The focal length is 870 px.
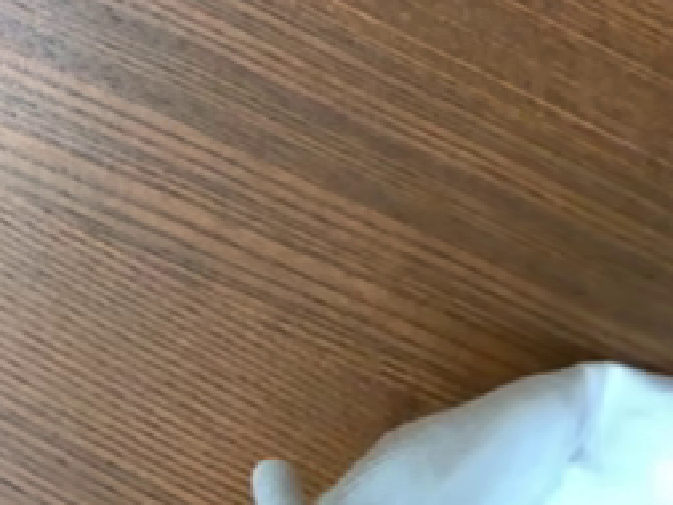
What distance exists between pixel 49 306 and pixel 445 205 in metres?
0.083

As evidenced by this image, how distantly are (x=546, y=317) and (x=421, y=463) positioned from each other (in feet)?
0.130

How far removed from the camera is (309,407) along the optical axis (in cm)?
17.8

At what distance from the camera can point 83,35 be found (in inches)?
6.70

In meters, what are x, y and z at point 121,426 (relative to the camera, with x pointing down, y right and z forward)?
(0.036, -0.044, 0.175)

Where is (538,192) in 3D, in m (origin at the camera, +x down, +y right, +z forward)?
(-0.012, 0.041, 0.179)

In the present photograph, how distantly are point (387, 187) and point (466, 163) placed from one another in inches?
0.67

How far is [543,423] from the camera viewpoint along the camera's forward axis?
0.174 m

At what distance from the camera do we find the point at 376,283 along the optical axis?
0.177 m

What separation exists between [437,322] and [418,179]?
30 millimetres

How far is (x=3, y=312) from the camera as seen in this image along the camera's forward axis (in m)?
0.172

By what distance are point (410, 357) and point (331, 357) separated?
0.65 inches

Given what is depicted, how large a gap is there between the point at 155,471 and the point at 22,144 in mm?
72

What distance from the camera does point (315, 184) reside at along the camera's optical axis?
175 millimetres

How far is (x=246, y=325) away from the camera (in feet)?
0.577

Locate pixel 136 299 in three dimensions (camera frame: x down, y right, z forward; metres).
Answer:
(0.009, -0.041, 0.174)

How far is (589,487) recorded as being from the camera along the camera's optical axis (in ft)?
0.579

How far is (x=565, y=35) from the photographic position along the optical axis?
0.581ft
